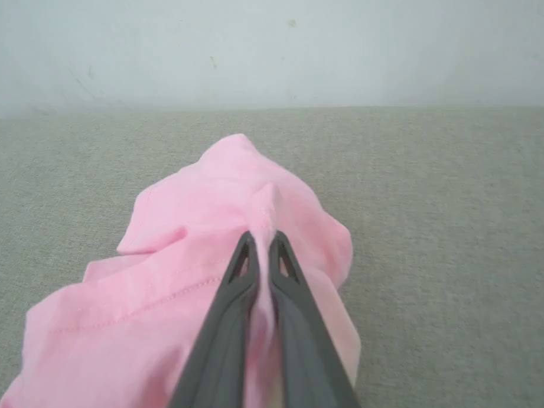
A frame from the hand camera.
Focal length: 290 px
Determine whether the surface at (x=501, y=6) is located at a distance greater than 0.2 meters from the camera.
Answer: Yes.
